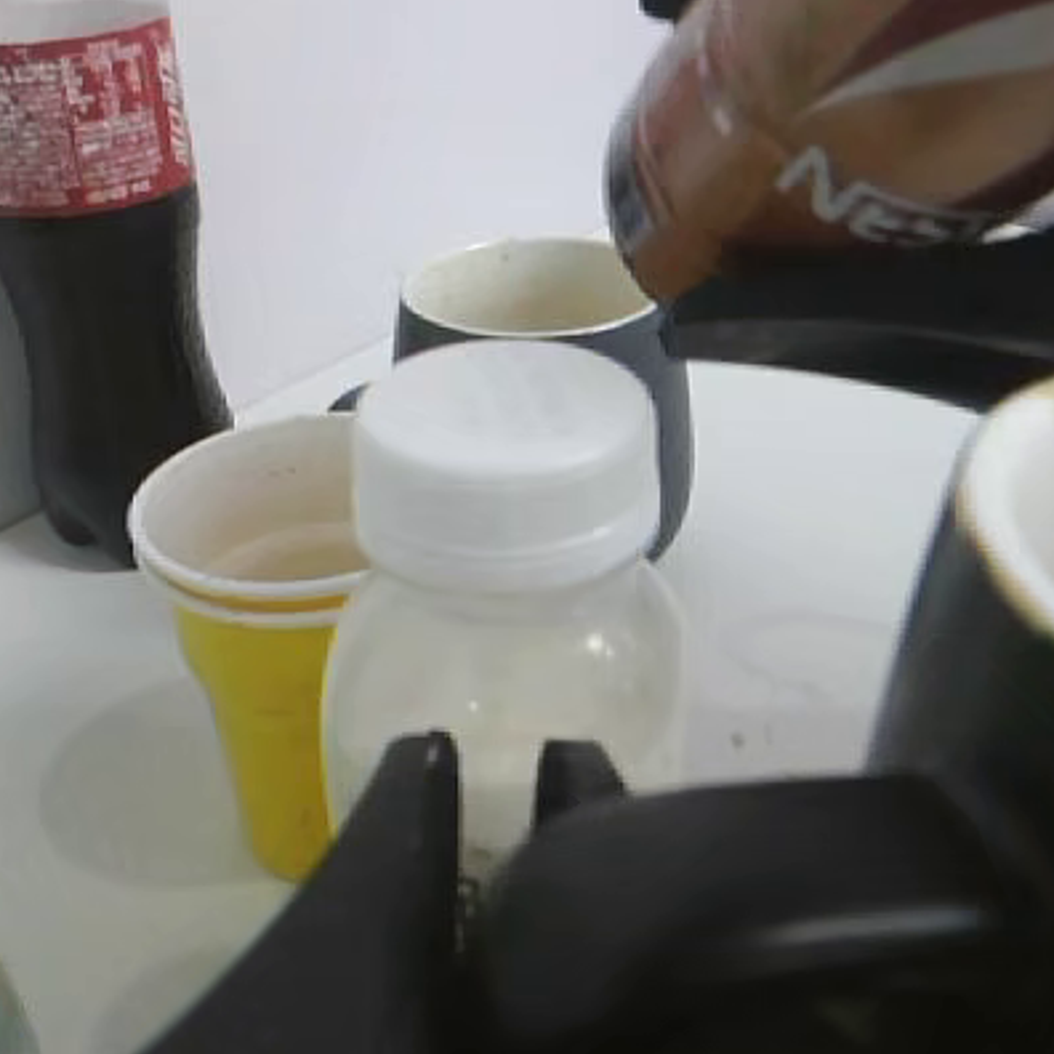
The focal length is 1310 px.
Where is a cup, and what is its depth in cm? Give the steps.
Position in the image: (243, 520)
Endpoints: (235, 433), (277, 873)
Size in pixels = √((277 − 235)² + (873 − 433)²) = 442 px
Physical size ≈ 9.5 cm
Distance = focal length × physical size / size in pixels = 1310 × 9.5 / 442 = 28.2 cm
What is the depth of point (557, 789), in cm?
10.5
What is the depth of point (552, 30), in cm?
57.5
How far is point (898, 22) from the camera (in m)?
0.14
